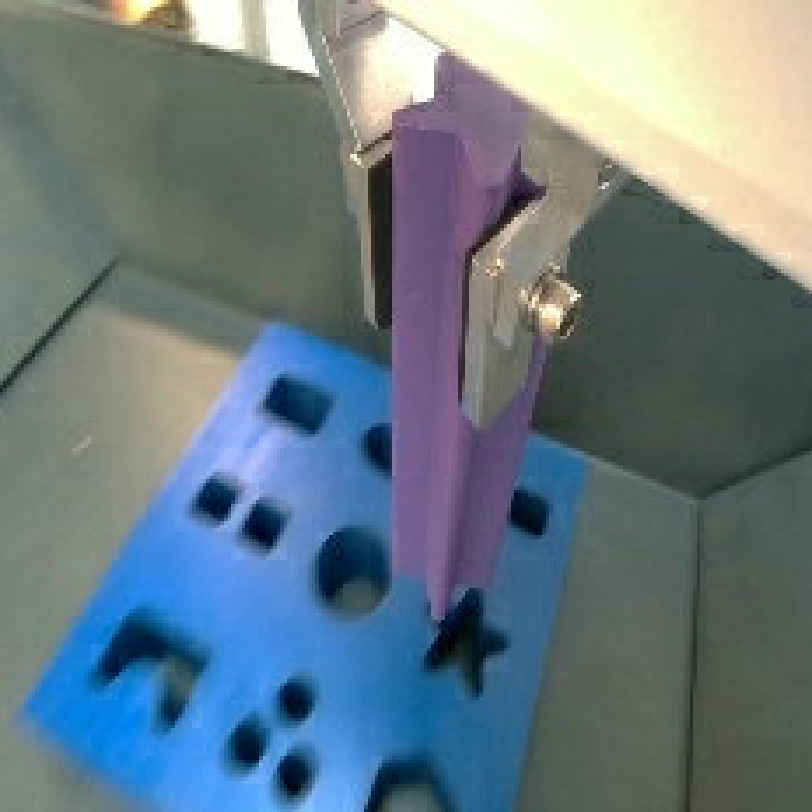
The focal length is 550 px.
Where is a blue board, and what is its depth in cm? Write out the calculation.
Location: (250, 666)
Edges: (130, 543), (530, 720)
Apparent size = sqrt((530 - 130)^2 + (720 - 543)^2) = 437 px
True size ≈ 22.7 cm
Distance from the camera = focal length * true size / apparent size = 550 * 22.7 / 437 = 28.6 cm
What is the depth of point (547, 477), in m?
0.333
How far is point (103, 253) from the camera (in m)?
0.477
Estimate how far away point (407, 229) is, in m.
0.134
